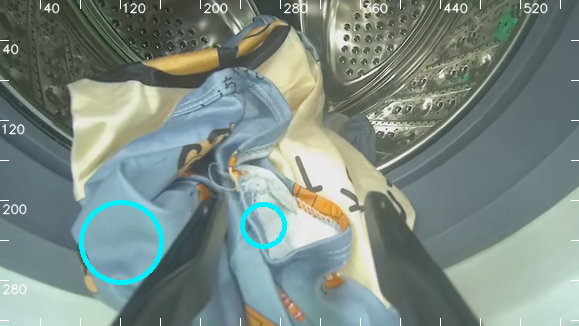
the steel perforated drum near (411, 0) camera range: 40.5 cm
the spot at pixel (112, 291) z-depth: 12.4 cm
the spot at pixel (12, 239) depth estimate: 15.5 cm
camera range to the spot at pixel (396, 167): 22.9 cm
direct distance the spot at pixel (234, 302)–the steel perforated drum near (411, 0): 40.1 cm
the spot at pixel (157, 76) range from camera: 18.5 cm
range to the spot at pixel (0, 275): 16.5 cm
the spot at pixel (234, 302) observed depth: 14.4 cm
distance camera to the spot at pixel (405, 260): 7.5 cm
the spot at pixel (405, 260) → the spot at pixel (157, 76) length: 15.9 cm
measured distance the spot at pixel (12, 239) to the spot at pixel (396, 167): 20.6 cm
